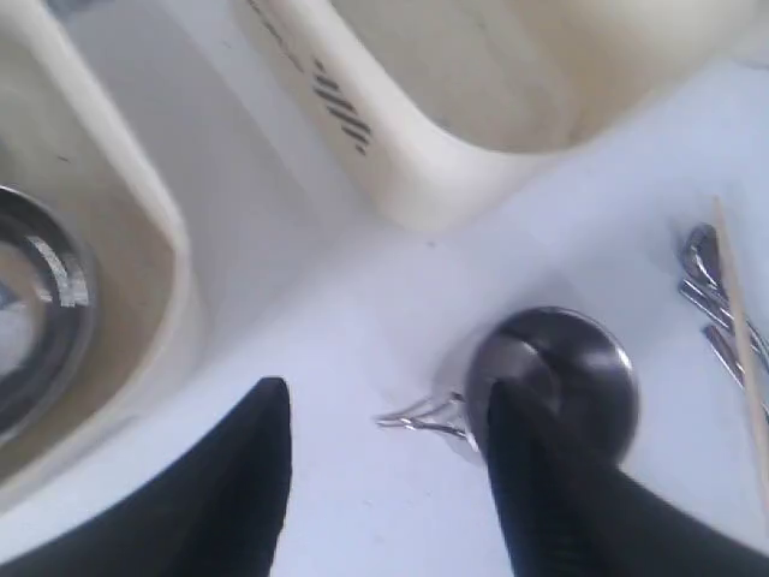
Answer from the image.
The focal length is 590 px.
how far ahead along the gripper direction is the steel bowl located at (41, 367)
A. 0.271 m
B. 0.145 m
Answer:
B
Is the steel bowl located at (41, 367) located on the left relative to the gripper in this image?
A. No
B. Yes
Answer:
B
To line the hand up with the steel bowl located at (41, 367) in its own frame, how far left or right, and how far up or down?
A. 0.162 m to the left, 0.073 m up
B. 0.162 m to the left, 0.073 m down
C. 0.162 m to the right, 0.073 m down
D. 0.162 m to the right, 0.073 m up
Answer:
B
